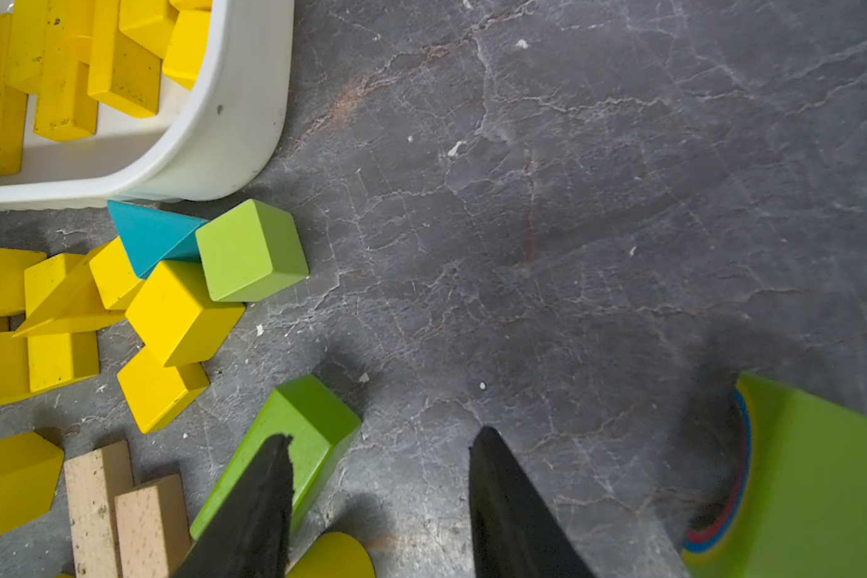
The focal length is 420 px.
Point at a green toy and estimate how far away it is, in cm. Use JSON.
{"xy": [823, 500], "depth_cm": 10.0}
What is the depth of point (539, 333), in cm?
15.3
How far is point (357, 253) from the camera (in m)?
0.18
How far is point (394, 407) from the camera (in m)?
0.17
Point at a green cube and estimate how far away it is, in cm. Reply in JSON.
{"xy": [251, 249], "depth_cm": 16.2}
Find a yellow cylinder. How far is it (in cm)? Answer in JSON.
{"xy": [330, 572], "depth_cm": 14.4}
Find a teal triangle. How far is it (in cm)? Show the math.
Location: (149, 243)
Edge pixels: (145, 277), (158, 211)
Span in the image = √((158 − 145)² + (277 − 211)²) = 67 px
Physical span ≈ 2.7 cm
Depth = focal length × physical span / span in the image = 420 × 2.7 / 67 = 16.9 cm
